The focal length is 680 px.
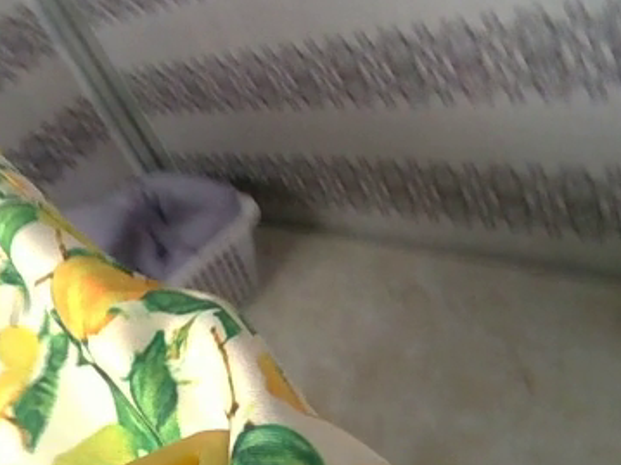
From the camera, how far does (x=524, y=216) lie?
610 mm

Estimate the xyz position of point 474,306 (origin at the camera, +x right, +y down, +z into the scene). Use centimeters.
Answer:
(14.3, 6.5, 62.5)

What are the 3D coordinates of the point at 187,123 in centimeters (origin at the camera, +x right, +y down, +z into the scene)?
(-15.5, -13.8, 84.5)

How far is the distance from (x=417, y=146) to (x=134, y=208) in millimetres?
293

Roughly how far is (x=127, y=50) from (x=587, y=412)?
24.61 inches

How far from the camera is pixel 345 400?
0.597 meters

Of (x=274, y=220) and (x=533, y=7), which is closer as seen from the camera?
(x=533, y=7)

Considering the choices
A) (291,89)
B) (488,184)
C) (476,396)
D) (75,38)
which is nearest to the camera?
(476,396)

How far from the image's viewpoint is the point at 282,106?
2.327ft

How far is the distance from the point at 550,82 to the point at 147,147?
0.570m

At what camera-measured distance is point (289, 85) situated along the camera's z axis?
2.232 ft

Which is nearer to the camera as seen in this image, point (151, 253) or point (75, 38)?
point (151, 253)

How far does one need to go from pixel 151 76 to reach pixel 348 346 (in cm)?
41.4

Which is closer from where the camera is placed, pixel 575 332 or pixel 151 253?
pixel 575 332

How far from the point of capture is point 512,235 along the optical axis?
63.4 centimetres

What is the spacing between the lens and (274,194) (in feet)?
2.731

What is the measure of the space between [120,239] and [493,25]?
398 mm

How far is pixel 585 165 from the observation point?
1.764 feet

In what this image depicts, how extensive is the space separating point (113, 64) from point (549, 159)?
55.6 cm

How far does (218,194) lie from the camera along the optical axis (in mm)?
735

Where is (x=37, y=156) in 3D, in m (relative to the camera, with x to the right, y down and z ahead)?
(-0.346, -0.096, 0.826)

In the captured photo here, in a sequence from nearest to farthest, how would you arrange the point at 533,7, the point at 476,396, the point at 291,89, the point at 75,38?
1. the point at 533,7
2. the point at 476,396
3. the point at 291,89
4. the point at 75,38

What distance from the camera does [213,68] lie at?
0.734 meters
